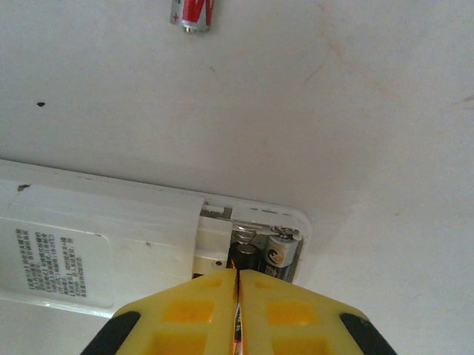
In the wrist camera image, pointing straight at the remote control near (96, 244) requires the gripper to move up.
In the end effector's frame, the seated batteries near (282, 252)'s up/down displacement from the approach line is 1.3 cm up.
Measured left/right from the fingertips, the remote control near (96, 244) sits 4.4 cm to the left.
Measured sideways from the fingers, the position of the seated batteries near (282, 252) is 1.3 cm to the right.
